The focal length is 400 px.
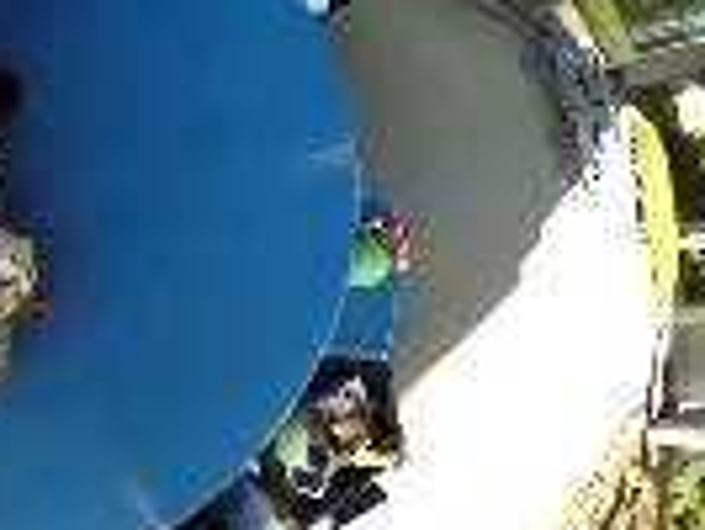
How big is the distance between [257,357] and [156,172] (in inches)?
10.49

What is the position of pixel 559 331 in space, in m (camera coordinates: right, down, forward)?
(1.974, 0.593, 3.623)

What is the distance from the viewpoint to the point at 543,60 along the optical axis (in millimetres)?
4031

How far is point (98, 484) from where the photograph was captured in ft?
1.096

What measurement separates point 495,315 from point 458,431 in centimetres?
81.0

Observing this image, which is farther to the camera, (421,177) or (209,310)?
(421,177)

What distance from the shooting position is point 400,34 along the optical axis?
7.092 feet

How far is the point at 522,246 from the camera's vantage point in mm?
3048

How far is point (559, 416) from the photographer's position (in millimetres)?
3583

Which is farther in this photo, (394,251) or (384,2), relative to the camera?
(384,2)

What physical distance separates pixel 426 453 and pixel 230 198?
1928 millimetres

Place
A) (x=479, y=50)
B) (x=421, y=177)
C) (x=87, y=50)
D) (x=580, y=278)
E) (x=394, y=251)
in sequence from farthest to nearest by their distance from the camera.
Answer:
(x=580, y=278), (x=479, y=50), (x=421, y=177), (x=394, y=251), (x=87, y=50)

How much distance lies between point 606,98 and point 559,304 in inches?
99.90

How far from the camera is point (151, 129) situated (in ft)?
1.386

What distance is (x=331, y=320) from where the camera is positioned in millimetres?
595

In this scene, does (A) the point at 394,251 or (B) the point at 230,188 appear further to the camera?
(A) the point at 394,251

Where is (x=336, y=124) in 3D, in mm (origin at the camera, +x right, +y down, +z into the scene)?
(-20, -231, 643)

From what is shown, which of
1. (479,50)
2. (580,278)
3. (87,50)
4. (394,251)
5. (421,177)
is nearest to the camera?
(87,50)

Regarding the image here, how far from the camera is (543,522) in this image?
343.1 centimetres

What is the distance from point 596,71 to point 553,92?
2.048 ft

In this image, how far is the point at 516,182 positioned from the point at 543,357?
4.759ft

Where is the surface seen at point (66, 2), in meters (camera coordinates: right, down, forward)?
(-0.328, -0.333, 0.350)

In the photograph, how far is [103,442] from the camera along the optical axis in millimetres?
347
